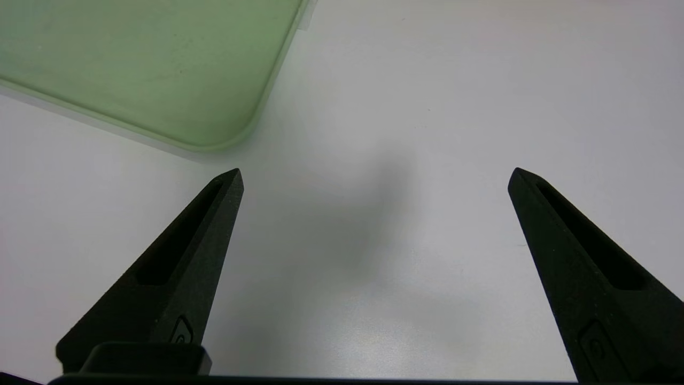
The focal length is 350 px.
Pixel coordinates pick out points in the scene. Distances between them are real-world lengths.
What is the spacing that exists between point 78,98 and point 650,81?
412 millimetres

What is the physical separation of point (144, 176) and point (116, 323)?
0.561 ft

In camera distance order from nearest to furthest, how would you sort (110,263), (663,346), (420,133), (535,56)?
(663,346) → (110,263) → (420,133) → (535,56)

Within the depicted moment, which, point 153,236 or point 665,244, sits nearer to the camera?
point 153,236

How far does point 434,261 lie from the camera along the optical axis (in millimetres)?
222

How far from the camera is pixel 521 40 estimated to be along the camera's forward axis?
10.39 inches

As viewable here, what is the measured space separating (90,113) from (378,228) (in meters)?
0.192

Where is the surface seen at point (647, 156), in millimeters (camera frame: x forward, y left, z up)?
(258, -228, 29)

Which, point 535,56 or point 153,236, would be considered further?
point 535,56

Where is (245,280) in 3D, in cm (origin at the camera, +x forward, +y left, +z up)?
(20.6, 5.9, -5.1)

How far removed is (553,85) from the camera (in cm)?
26.0

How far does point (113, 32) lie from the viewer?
0.730ft

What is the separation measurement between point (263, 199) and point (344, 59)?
0.113m

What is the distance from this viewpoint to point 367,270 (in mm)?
216

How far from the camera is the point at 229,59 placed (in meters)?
0.229

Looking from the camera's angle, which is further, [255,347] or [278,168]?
[278,168]

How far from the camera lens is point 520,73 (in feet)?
0.846

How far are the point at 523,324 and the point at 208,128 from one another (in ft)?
0.777

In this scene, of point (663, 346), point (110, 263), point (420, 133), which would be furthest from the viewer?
point (420, 133)

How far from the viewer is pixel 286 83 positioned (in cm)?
23.3

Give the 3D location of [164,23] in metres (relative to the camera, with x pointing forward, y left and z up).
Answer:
(0.228, 0.120, 0.114)

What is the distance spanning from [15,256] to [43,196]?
0.035 meters

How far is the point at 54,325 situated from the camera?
188 millimetres
